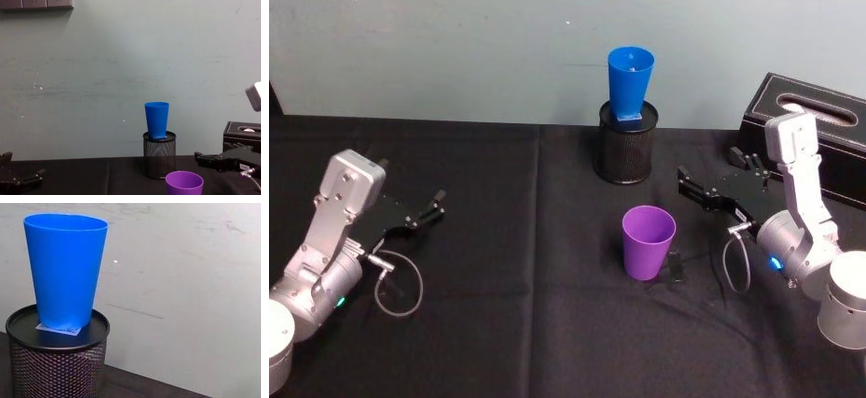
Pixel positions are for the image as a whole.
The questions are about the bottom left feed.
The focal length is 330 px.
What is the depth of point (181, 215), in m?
0.530
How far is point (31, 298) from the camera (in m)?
0.744
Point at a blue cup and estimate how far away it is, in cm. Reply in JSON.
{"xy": [65, 275], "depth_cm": 23.6}
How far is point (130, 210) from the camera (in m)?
0.561
